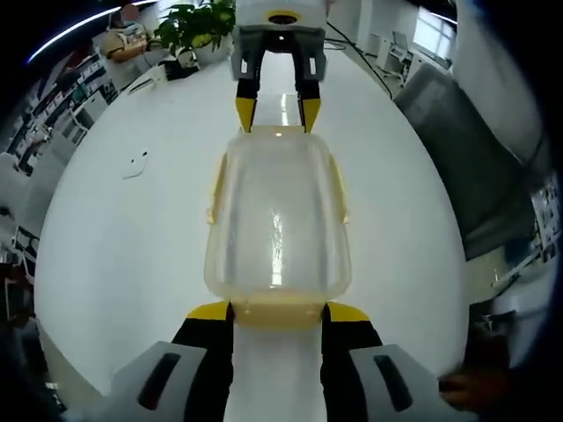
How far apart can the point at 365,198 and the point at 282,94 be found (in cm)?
29.0

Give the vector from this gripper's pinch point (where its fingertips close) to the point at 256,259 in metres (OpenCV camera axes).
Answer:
(-0.019, -0.008, 0.059)

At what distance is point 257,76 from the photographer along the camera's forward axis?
5.92 inches

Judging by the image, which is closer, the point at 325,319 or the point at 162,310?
the point at 325,319

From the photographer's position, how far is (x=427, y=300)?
16.6 centimetres

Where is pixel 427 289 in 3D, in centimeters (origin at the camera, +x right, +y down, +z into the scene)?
(19.6, 9.4, 17.2)

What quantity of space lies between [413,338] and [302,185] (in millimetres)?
239

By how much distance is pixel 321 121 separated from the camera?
0.297 meters

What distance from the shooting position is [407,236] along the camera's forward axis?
0.669 ft

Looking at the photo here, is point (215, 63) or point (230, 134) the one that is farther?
point (215, 63)

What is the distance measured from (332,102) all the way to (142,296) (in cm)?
48.0

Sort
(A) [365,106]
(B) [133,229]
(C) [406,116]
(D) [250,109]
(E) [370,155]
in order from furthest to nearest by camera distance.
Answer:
(C) [406,116] > (A) [365,106] > (E) [370,155] > (B) [133,229] > (D) [250,109]

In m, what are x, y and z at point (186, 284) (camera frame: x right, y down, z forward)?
(-0.109, 0.078, 0.191)

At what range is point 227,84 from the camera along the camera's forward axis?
0.386 meters

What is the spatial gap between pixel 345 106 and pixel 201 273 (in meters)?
0.396

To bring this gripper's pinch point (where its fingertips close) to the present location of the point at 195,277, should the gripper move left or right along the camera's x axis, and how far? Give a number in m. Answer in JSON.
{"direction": "left", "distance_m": 0.093}

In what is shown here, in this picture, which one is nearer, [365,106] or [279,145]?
[279,145]

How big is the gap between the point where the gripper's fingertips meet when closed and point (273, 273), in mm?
53

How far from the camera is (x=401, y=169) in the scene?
25.1 centimetres

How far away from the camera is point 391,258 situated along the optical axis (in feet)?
0.638

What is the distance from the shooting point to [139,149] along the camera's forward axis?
29.8cm

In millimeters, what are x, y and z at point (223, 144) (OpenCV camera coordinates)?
(-88, -119, 278)

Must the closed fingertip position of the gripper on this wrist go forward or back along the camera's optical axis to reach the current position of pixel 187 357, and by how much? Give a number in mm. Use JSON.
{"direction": "back", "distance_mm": 75}

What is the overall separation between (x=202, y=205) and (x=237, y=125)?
0.166 m

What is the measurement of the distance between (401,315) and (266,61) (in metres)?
0.730

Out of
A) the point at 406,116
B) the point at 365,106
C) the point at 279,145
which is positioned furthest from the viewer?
the point at 406,116

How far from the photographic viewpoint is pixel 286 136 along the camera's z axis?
197mm
